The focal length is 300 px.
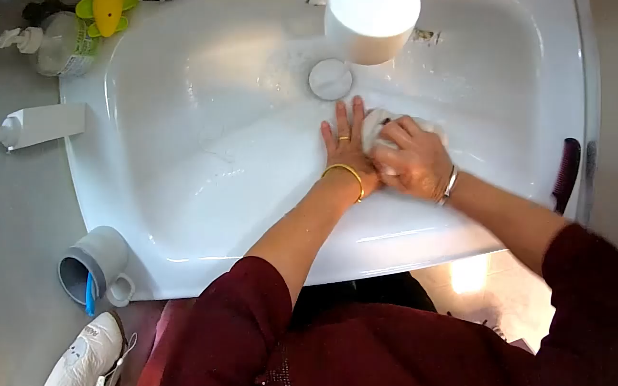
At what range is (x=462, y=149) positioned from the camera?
0.437 meters

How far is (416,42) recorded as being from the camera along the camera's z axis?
42.2cm

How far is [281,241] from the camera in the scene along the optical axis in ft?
1.008

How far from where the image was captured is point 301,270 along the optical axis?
0.307 m

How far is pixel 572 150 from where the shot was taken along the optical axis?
1.072ft

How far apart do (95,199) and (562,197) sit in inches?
28.74

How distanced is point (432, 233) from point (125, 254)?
0.443 m

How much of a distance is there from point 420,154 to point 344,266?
17.8 cm

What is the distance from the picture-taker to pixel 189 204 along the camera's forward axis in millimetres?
448

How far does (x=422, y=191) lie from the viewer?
1.206 feet

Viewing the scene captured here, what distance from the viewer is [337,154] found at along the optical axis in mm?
437

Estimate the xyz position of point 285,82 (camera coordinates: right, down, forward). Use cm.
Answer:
(-4.0, -17.7, 44.9)

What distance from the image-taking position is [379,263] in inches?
14.92

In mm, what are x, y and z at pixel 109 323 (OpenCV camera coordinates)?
(-264, 158, 288)

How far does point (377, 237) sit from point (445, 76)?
0.954ft

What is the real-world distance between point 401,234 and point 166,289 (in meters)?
0.358

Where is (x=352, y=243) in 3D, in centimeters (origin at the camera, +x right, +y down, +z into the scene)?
(5.7, 6.8, 38.7)

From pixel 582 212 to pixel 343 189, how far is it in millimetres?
420
